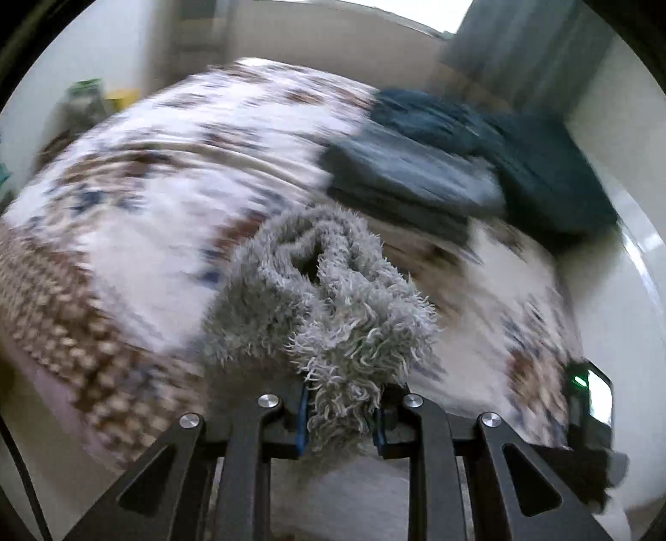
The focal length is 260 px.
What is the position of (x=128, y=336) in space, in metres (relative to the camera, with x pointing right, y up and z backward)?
(-0.275, -0.085, -0.259)

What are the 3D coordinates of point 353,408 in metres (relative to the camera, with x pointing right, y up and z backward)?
(0.007, -0.045, -0.076)

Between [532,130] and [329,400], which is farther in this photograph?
[532,130]

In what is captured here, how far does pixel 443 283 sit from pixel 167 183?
23.92 inches

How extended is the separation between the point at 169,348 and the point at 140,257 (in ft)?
0.555

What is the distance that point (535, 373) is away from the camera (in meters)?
0.413

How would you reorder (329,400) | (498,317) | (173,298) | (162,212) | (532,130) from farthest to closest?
1. (532,130)
2. (498,317)
3. (162,212)
4. (173,298)
5. (329,400)

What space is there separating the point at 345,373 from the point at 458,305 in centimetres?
45.4

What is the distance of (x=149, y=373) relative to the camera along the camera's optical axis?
0.243 meters

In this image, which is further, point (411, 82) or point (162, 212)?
point (411, 82)

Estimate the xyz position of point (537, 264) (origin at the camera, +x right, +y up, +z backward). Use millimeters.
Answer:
(689, 28, -676)

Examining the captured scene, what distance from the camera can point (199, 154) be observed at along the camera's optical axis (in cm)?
50.8

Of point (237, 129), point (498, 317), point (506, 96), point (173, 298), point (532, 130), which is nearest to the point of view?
point (173, 298)

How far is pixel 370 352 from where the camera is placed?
8.2 cm

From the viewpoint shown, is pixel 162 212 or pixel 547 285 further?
pixel 547 285

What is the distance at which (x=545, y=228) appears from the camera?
693mm

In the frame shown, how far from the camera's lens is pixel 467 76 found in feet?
3.548

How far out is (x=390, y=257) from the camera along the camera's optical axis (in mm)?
486

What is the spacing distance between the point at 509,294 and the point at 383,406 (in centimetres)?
62.6

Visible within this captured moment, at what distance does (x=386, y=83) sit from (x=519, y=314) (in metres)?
1.591

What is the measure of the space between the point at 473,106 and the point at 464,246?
1.395m

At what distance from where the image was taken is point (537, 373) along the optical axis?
16.25 inches

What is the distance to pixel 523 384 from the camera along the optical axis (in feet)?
1.269
